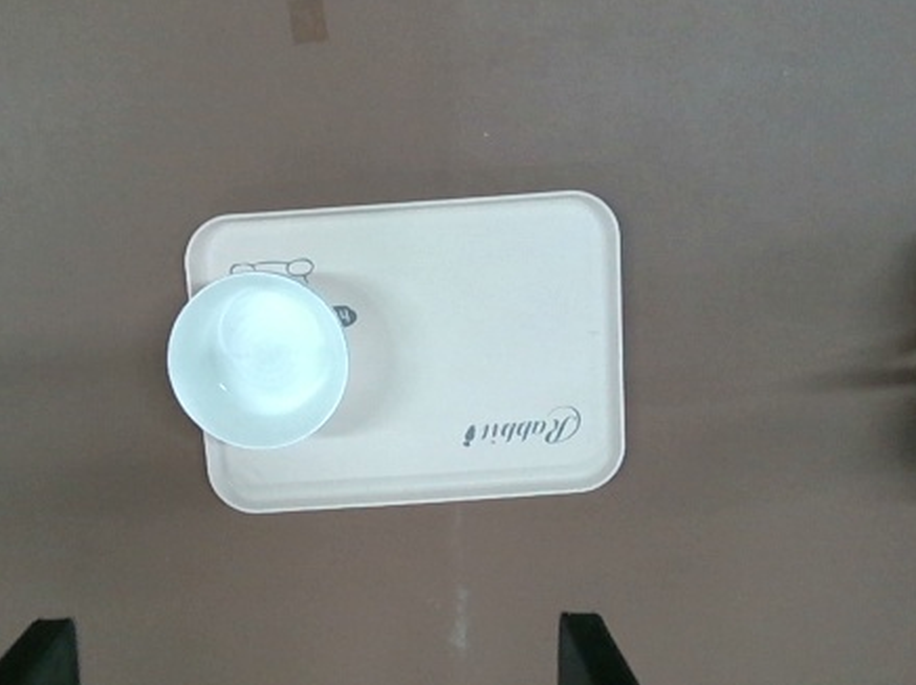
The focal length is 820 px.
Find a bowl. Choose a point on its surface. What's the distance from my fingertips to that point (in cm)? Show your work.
Where the fingertips would meet: at (322, 630), depth ≈ 16.4 cm
Bowl: at (256, 361), depth ≈ 57.4 cm
Ahead = object depth − fingertip depth = 57.4 − 16.4 = 41.0 cm
Right of the fingertips ≈ -7.2 cm
Down from the fingertips ≈ -3.5 cm
Total distance = √(ahead² + right² + down²) = √(41.0² + (-7.2)² + (-3.5)²) = 41.8 cm
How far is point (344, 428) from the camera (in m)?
0.597
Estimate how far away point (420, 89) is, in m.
0.559
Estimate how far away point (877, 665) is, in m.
0.623
